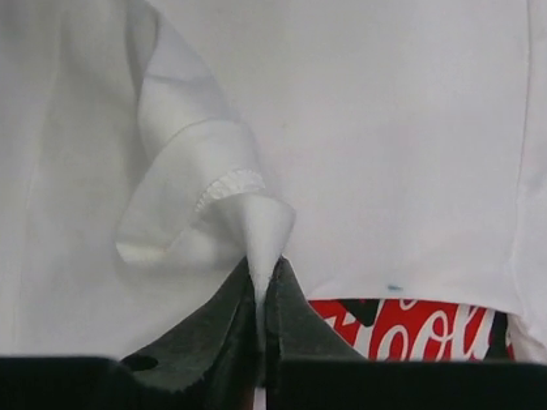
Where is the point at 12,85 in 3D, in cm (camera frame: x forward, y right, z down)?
(21.3, -10.8, -4.9)

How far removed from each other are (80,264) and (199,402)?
0.627 feet

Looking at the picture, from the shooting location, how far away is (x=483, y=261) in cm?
26.7

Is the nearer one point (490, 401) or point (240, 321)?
point (490, 401)

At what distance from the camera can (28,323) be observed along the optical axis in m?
0.219

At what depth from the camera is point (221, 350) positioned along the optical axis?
0.271 feet

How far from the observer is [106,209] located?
22.2 centimetres

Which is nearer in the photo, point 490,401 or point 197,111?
point 490,401

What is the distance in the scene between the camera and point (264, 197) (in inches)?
5.64

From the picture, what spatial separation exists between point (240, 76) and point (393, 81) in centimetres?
7.8

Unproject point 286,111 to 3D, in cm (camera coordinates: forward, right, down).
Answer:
(24.5, 0.6, -4.4)

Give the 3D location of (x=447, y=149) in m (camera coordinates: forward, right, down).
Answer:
(0.266, 0.090, -0.029)

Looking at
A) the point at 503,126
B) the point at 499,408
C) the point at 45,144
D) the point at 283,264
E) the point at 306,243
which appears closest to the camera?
the point at 499,408

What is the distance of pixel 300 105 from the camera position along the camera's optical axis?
0.810ft

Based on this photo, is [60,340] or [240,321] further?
[60,340]

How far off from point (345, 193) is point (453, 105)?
76 millimetres

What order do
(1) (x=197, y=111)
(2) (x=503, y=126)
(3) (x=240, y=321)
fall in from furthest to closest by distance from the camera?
(2) (x=503, y=126) > (1) (x=197, y=111) > (3) (x=240, y=321)

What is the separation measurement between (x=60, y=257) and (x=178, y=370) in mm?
167

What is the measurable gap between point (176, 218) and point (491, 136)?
0.190m

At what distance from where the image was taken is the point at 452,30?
0.265 m

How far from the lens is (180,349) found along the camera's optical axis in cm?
8.3

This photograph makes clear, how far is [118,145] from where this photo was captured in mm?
225

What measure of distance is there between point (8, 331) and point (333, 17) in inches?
8.08
